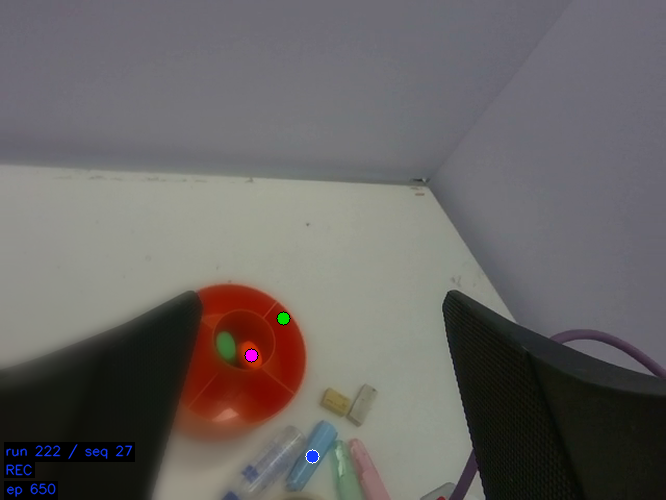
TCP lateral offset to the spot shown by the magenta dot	Left: 7 cm
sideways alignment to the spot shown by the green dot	Left: 5 cm
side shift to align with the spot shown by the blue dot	Left: 2 cm
